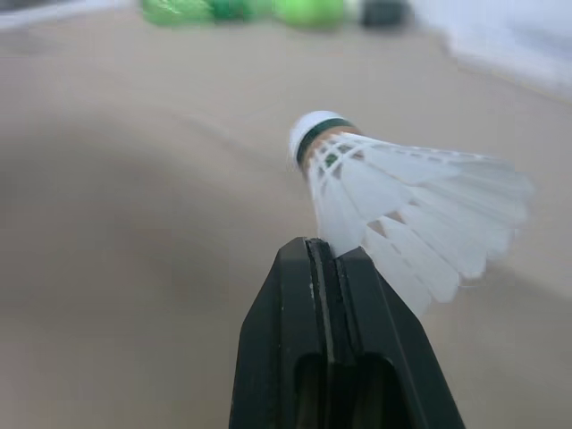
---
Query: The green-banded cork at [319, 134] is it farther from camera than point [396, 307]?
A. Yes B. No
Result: A
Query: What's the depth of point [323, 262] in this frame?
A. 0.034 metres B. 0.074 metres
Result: B
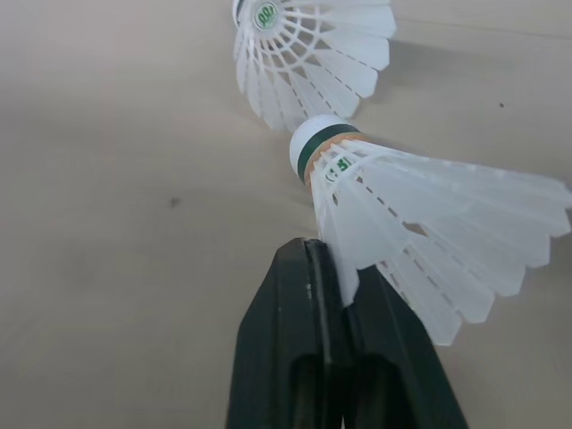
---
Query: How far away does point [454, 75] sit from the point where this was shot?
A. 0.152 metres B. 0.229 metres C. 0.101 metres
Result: A
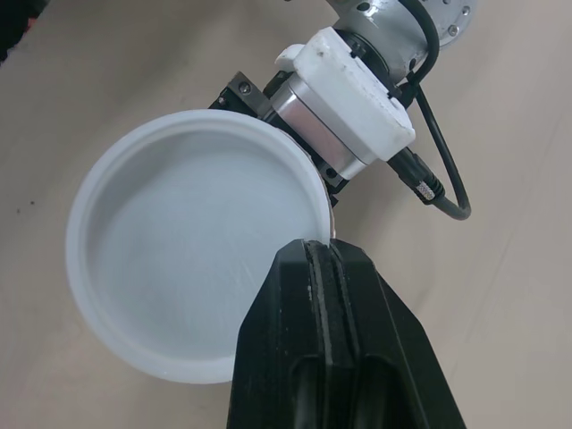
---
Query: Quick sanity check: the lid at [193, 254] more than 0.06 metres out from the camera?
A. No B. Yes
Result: B
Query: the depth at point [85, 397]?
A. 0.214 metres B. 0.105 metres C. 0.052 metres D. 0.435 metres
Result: A
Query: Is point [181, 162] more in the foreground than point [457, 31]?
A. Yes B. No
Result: A
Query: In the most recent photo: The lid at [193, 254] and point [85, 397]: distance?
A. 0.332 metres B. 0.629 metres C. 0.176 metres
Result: C
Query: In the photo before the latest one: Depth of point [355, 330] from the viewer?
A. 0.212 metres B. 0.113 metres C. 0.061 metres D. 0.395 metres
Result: C
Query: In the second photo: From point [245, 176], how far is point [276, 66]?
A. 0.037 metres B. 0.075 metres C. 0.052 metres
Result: C
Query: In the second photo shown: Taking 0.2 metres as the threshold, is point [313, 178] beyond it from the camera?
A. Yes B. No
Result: B
